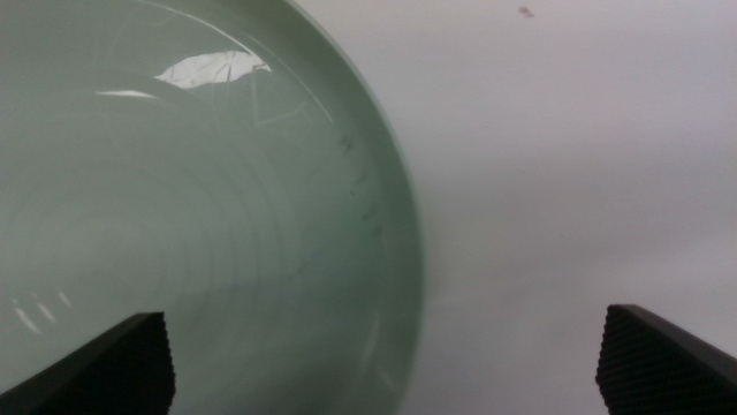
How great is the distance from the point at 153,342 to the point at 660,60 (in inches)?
6.76

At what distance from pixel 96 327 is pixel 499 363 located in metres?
0.128

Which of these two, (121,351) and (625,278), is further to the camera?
(625,278)

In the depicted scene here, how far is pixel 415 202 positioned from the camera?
16.5 cm

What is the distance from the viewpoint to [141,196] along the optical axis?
0.159 meters

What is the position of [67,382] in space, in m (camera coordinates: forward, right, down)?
(0.085, -0.048, 0.028)

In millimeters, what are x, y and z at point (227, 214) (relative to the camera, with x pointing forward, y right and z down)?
(165, -42, 2)

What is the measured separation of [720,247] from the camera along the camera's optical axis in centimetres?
17.6

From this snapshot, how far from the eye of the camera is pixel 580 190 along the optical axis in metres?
0.171

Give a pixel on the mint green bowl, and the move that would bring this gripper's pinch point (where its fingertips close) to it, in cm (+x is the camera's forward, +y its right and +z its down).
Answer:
(174, 208), offset (4.2, -6.5, -3.3)

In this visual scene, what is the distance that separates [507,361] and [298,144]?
9.9cm

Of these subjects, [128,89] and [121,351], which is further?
[128,89]

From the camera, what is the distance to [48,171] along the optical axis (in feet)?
0.507

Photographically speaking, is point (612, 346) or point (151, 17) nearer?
point (612, 346)

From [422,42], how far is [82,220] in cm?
11.8

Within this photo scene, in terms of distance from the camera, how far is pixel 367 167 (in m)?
0.162

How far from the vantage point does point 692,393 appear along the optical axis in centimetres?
8.8

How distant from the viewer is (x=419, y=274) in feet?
0.550
